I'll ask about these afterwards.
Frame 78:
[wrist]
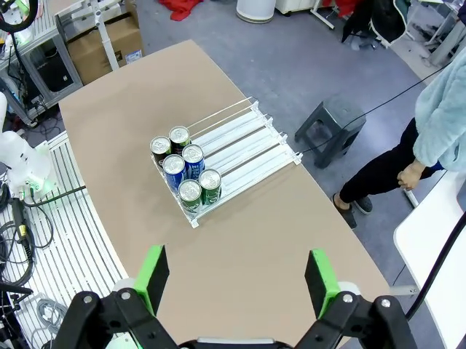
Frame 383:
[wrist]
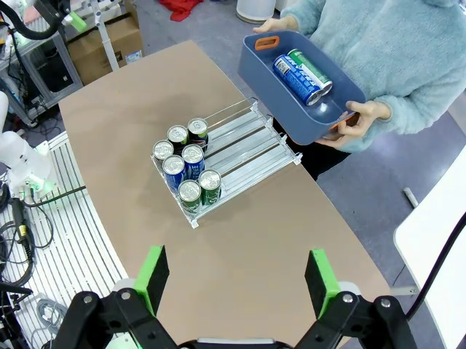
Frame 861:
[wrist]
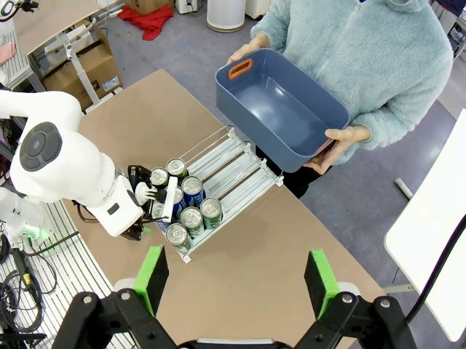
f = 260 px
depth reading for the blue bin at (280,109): 0.67 metres
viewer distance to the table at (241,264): 0.70 metres
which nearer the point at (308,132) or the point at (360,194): The point at (308,132)
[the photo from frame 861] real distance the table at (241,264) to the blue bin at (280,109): 0.44 metres
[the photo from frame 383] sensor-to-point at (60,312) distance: 0.65 metres
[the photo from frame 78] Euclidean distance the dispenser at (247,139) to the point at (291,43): 1.99 metres
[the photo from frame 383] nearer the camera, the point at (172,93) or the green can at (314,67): The green can at (314,67)
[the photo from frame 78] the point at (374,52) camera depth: 2.45 metres
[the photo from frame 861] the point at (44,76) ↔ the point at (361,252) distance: 2.73 metres
